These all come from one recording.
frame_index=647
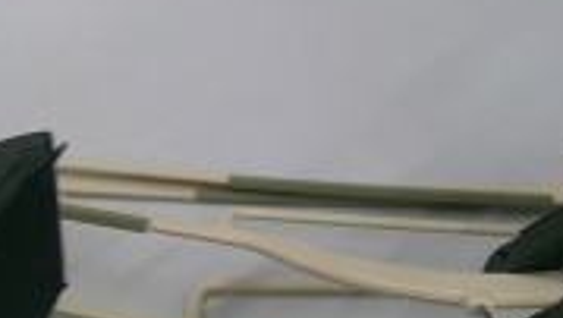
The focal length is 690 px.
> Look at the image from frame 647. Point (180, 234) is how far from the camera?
0.277 m.
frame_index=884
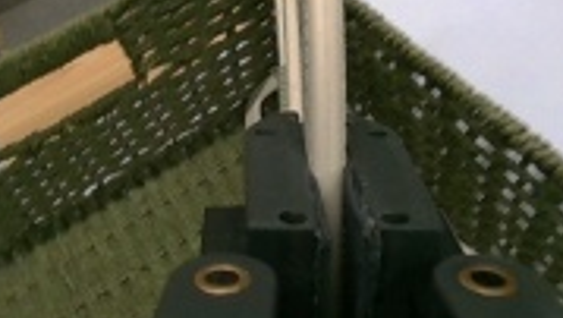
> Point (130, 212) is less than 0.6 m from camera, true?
Yep.
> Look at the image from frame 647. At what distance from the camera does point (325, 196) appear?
0.322 m.
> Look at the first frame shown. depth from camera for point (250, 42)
0.407 m.
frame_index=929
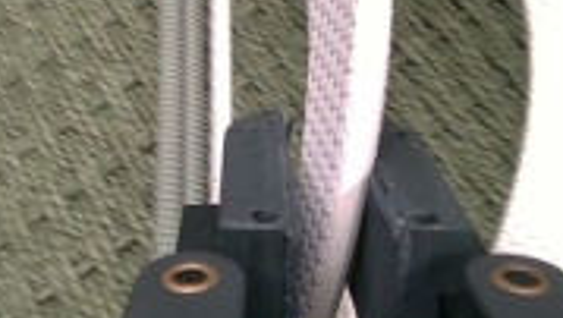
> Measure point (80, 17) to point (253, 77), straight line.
0.067 m.
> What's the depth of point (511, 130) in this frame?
0.204 m.
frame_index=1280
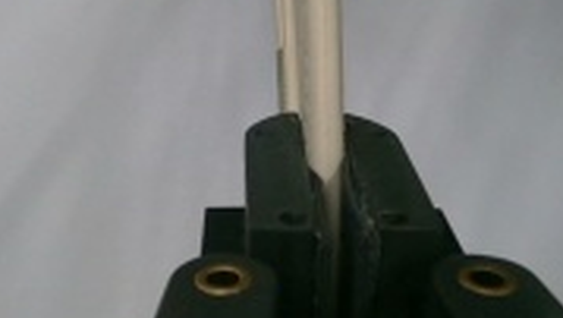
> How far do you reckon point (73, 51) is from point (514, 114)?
0.196 m.
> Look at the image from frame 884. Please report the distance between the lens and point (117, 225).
0.383 m.
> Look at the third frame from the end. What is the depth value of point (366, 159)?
0.095 m.
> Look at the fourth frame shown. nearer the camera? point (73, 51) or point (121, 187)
Point (121, 187).
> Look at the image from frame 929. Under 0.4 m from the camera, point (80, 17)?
Yep.
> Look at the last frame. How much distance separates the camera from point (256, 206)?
0.084 m.
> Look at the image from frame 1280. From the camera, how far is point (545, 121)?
0.285 m.
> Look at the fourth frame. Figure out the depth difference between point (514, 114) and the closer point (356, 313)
0.203 m.
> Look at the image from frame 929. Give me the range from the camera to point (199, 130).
0.212 m.
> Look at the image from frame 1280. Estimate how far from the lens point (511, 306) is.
0.070 m.
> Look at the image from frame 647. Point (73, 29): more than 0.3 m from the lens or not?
Yep.
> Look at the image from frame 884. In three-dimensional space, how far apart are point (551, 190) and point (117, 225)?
0.234 m.
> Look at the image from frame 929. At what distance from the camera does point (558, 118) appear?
0.090 m.
